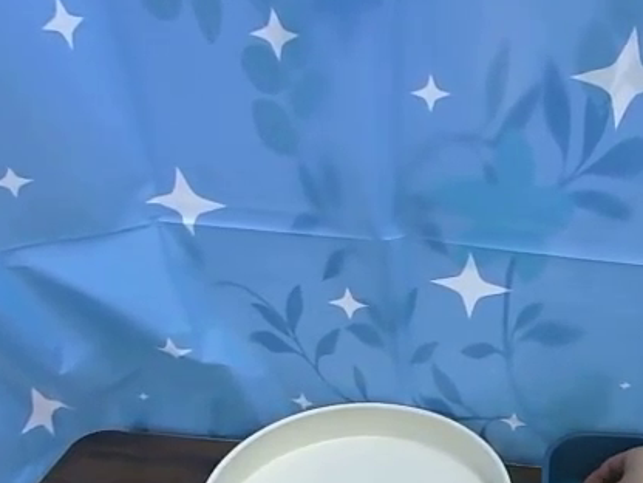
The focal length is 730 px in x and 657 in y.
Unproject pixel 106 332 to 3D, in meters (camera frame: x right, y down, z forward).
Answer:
(-0.182, 0.089, 0.661)

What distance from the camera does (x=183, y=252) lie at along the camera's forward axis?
0.646 meters

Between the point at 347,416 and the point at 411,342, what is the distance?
0.104 metres

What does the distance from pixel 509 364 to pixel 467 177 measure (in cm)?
18.9

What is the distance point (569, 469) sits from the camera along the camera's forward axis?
607 millimetres

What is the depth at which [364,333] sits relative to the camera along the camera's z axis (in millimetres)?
641

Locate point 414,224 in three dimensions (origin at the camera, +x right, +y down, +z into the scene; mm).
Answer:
(72, -15, 571)

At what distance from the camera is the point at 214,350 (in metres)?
0.676

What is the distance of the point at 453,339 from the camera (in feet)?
2.026

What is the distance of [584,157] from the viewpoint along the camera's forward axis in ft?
1.623

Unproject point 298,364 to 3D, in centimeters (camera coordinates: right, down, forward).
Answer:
(-2.3, 12.9, 69.7)

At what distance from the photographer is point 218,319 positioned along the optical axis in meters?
0.670

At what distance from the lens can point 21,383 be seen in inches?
26.13

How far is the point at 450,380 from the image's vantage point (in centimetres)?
64.2
